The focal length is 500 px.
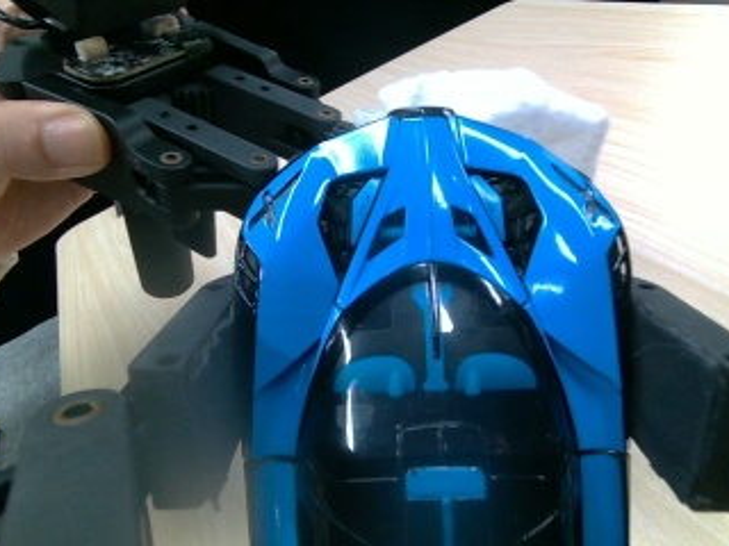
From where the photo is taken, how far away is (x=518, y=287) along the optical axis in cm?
7.1

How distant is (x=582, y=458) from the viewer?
6.8 cm

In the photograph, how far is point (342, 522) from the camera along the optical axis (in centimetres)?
6.8

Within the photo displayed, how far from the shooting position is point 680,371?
0.07 metres

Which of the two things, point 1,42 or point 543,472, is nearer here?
point 543,472

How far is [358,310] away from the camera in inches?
2.76

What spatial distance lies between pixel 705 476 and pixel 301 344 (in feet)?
0.20

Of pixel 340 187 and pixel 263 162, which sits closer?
pixel 340 187

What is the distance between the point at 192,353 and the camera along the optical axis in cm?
6.6

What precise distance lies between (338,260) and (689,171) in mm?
281

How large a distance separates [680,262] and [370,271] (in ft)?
0.71

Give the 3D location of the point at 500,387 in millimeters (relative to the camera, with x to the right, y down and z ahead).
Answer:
(19, 16, 69)

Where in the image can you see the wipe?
[513, 103]

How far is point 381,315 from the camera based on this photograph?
70mm

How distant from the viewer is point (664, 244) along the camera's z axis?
24.0 cm

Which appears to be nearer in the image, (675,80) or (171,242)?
(171,242)

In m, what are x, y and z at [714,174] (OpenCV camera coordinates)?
(0.194, -0.055, 0.267)
